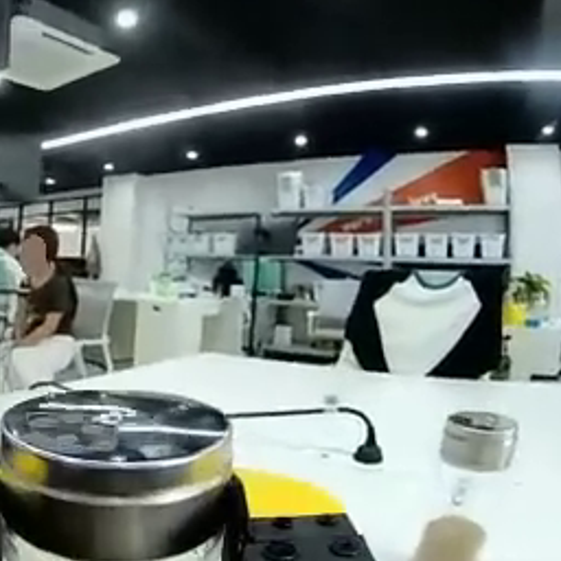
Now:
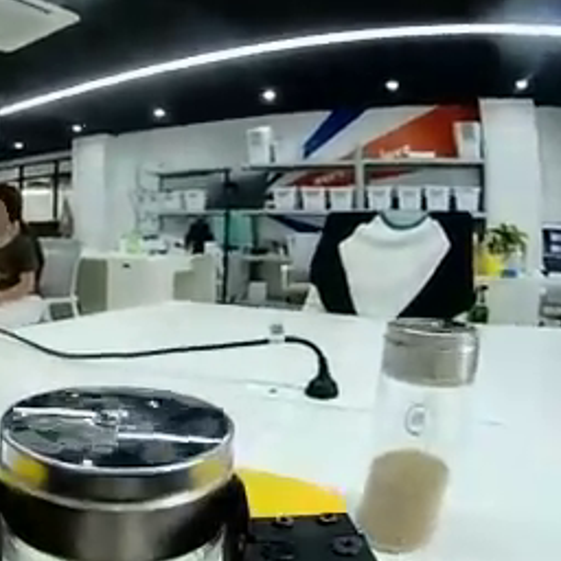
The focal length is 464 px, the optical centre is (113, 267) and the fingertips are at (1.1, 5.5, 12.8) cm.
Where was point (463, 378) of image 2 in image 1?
[503, 459]
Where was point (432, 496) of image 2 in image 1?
[469, 556]
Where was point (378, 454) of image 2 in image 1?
[429, 522]
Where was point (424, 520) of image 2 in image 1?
out of view
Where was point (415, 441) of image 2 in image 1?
[457, 510]
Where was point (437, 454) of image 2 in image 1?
[475, 520]
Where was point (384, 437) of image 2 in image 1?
[427, 504]
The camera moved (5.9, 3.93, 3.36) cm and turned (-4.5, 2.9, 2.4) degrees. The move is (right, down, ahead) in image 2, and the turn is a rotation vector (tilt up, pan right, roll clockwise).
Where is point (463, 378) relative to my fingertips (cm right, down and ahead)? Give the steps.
In image 1: (503, 459)
Lens distortion: too large to triangulate
Depth by eye ~ 17.3 cm
Right of the camera ~ 17.0 cm
Down from the camera ~ 5.3 cm
From the fingertips = (right, down, depth) - fingertips = (17.0, 5.3, 17.3) - (1.1, 5.5, 12.8) = (15.9, -0.2, 4.5) cm
If I closed now, would that point be between the fingertips? no
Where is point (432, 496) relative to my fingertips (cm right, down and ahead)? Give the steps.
In image 1: (469, 556)
Lens distortion: too large to triangulate
Depth by eye ~ 17.7 cm
Right of the camera ~ 16.6 cm
Down from the camera ~ 11.9 cm
From the fingertips = (right, down, depth) - fingertips = (16.6, 11.9, 17.7) - (1.1, 5.5, 12.8) = (15.5, 6.4, 4.9) cm
If I closed now, would that point be between the fingertips? no
